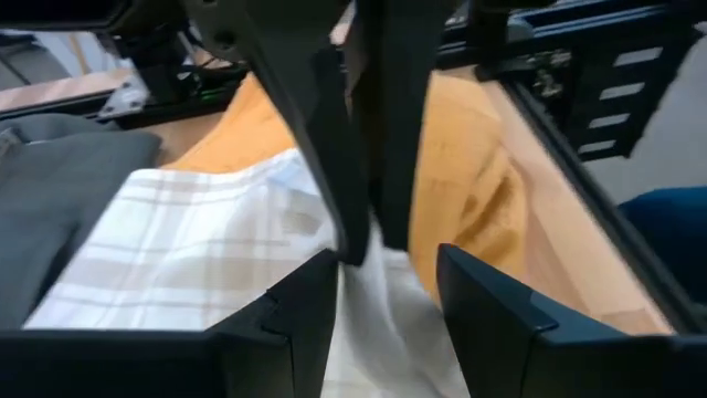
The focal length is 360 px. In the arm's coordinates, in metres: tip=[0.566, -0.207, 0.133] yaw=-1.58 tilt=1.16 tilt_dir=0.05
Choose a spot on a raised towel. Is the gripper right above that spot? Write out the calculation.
Raised towel: at (376, 299)
Where the gripper would land: (389, 265)
Gap right in the picture ≈ -0.005 m
Gap up in the picture ≈ -0.012 m
Picture right, in the arm's axes = (cos(yaw), sin(yaw)) = (cos(-1.58), sin(-1.58)) = (-0.009, -1.000)
Picture up, in the arm's axes = (-sin(yaw), cos(yaw)) = (1.000, -0.009)
Move = gap right * picture right + gap up * picture up = -0.005 * (-0.009, -1.000) + (-0.012) * (1.000, -0.009) = (-0.012, 0.005) m
New position = tip + move = (0.566, -0.207) + (-0.012, 0.005) = (0.554, -0.202) m
Distance to move = sqrt((-0.012)^2 + 0.005^2) = 0.013 m
Lined up (within 0.02 m)? 0.013 < 0.02, so yes
